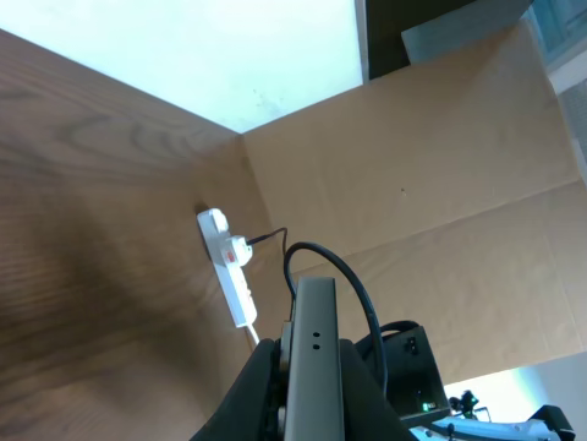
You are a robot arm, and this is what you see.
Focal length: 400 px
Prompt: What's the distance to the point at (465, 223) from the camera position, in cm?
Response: 97.8 cm

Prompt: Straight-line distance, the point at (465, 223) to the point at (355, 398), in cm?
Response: 100.4 cm

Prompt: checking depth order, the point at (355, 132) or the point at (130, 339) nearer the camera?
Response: The point at (130, 339)

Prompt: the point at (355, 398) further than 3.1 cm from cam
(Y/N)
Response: Y

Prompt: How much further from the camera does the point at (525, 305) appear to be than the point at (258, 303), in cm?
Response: 13.3 cm

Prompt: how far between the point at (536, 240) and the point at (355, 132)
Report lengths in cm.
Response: 51.8 cm

